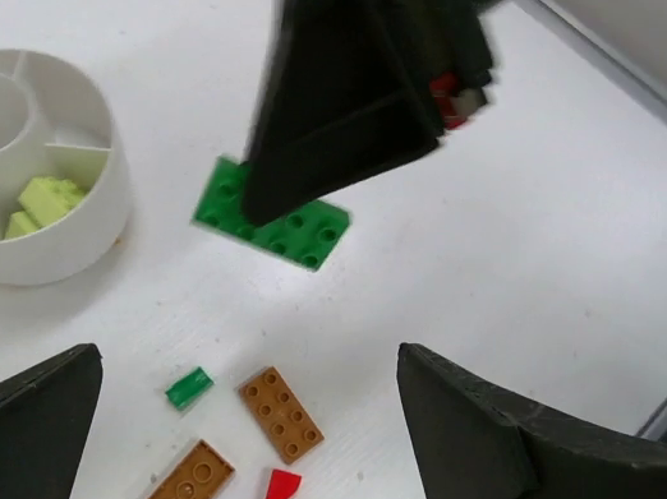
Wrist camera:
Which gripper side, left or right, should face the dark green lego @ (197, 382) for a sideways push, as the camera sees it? left
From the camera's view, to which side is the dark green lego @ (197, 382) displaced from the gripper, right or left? left
